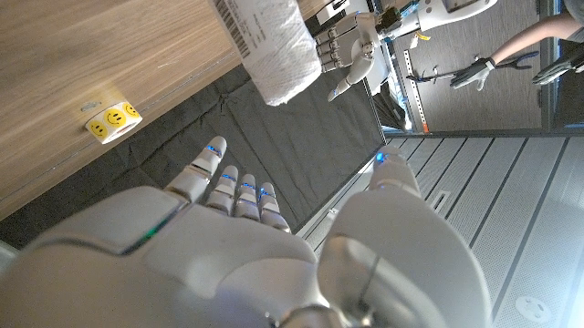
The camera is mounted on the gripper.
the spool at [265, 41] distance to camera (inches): 5.0
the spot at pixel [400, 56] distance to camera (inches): 80.3
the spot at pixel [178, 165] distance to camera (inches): 31.9
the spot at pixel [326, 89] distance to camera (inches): 42.8
